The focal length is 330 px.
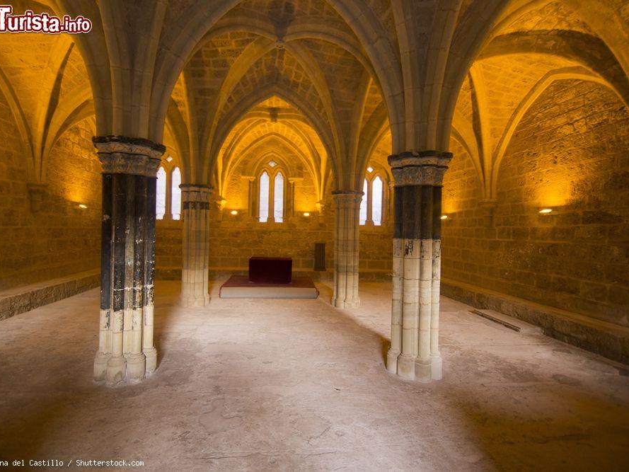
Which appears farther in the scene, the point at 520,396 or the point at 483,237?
the point at 483,237

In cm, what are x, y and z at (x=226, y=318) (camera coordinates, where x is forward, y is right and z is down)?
(724, -195, 184)

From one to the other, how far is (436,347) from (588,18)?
5659mm

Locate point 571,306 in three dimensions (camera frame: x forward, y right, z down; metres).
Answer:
(7.09, 5.30, 1.45)

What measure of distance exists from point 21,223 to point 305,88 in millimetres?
7941

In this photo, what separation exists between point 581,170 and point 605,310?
2744 mm

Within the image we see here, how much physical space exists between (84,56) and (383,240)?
41.4ft

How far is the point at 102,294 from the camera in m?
4.25

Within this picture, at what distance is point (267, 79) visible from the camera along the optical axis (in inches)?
345

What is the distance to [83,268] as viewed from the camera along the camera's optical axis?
35.1 feet

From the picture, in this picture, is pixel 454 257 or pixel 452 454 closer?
pixel 452 454

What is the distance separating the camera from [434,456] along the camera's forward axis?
10.0ft

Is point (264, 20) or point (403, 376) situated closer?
point (403, 376)

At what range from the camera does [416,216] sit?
4718mm

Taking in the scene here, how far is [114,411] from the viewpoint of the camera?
351cm

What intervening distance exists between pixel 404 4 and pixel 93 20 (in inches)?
159

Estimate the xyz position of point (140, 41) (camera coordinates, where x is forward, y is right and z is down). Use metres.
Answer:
(4.22, -2.28, -2.54)

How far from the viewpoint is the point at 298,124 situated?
12.9 meters

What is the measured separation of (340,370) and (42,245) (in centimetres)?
880

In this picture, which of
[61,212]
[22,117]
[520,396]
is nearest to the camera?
[520,396]

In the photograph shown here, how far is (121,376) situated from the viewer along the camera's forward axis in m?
4.14

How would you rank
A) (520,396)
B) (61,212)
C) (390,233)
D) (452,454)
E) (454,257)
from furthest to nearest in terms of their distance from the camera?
1. (390,233)
2. (454,257)
3. (61,212)
4. (520,396)
5. (452,454)

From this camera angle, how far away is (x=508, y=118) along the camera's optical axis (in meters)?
8.44
